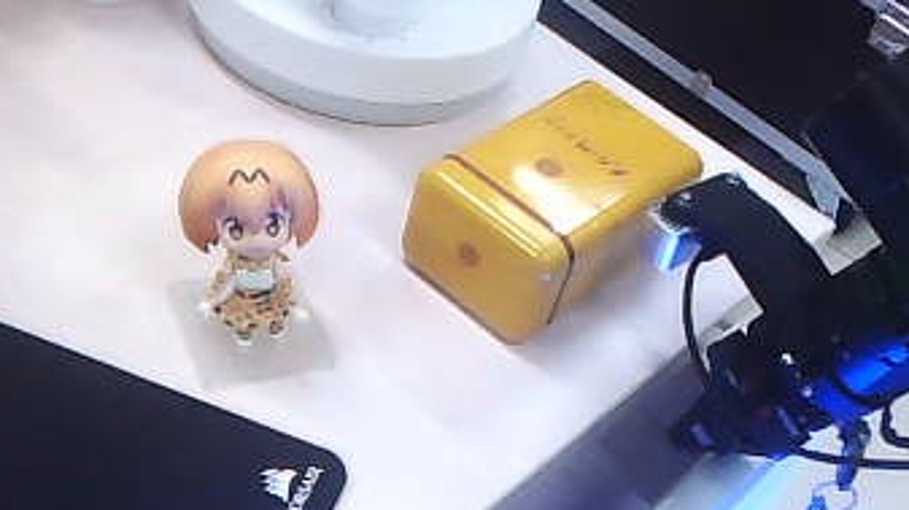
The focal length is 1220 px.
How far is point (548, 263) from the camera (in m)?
0.545
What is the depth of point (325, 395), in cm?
53.8
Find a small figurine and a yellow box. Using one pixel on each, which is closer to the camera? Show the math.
Small figurine: pixel (246, 198), depth ≈ 47.8 cm
Yellow box: pixel (524, 217), depth ≈ 55.4 cm
Depths: 47.8 < 55.4
Answer: small figurine
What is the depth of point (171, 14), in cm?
69.9
